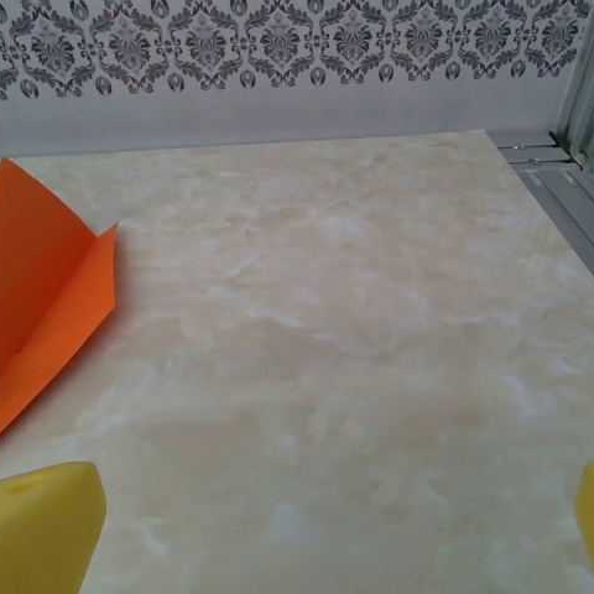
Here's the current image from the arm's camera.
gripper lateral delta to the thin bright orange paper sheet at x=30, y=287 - 0.163 meters to the left
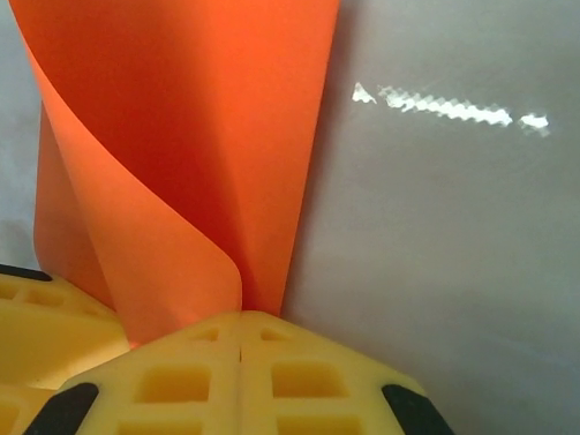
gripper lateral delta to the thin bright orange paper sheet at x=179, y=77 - 0.013 meters to the left
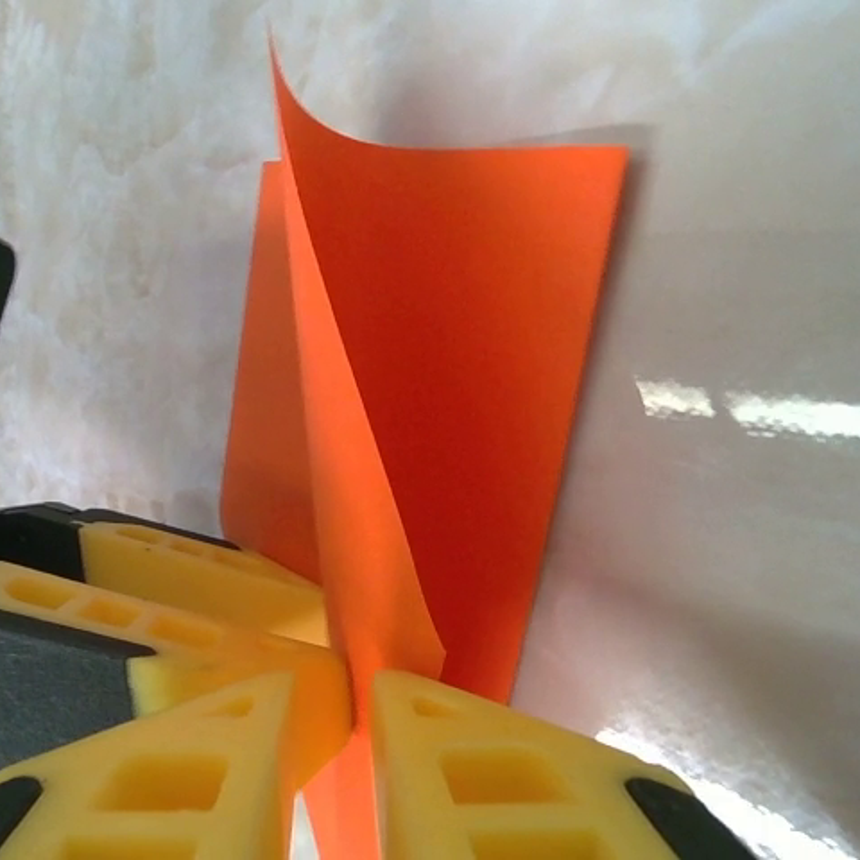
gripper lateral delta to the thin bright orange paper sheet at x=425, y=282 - 0.016 meters to the right
